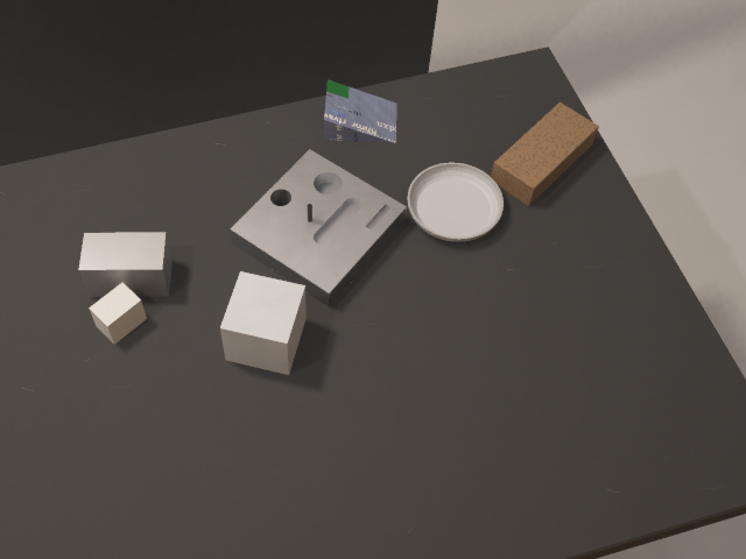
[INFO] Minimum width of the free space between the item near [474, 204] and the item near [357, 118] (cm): 5.8
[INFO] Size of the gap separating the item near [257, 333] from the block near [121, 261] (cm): 7.4
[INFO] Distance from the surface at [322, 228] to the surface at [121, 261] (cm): 19.9
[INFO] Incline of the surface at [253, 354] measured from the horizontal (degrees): 90
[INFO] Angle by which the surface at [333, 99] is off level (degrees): 22
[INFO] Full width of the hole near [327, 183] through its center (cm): 2.9
